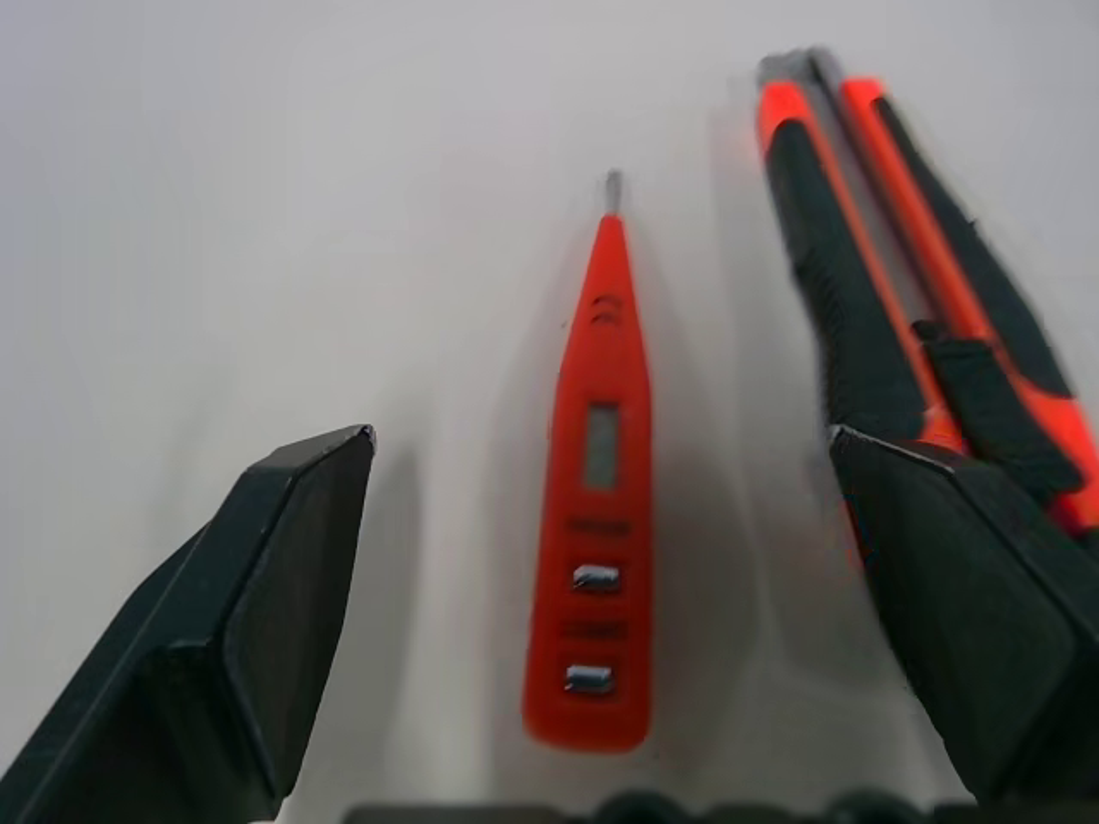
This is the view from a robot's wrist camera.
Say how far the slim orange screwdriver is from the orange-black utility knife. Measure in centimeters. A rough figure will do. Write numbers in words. Eight centimetres
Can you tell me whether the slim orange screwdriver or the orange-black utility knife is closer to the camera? The slim orange screwdriver
